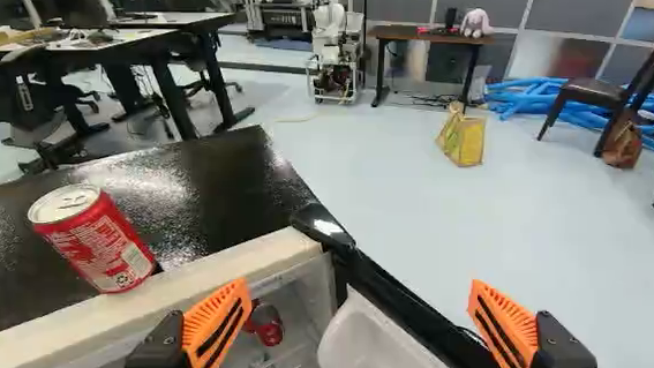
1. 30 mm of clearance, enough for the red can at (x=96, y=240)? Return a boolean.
false
